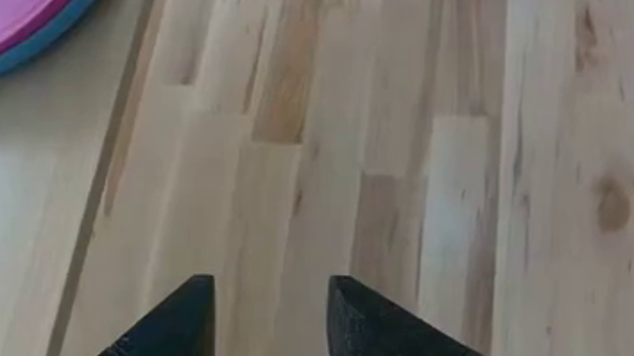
[request] Need to know if the spot at pixel <120, 115> is further from the camera than the spot at pixel <282, 195>. Return a boolean.
[reply] false
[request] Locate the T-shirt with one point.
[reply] not in this picture
[request] Is a blue plate in the frame? Return a boolean.
[reply] true
